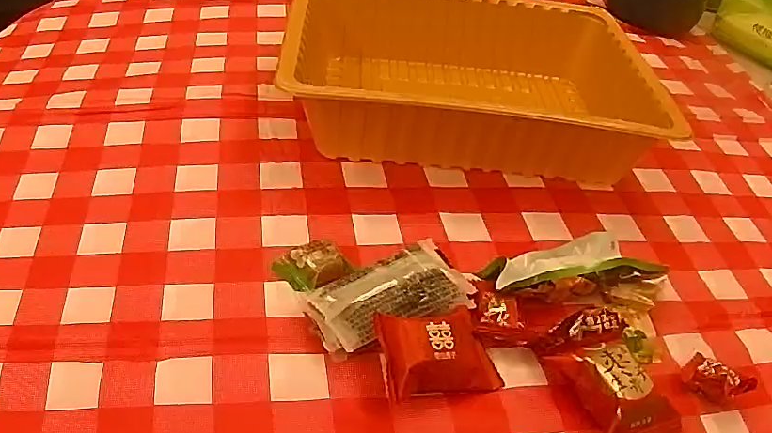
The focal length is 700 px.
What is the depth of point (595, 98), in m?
0.538
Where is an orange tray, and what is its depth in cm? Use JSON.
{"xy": [393, 70], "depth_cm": 56.2}
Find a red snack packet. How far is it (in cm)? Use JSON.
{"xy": [430, 355], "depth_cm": 31.9}
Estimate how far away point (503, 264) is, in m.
0.373
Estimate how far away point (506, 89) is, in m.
0.560
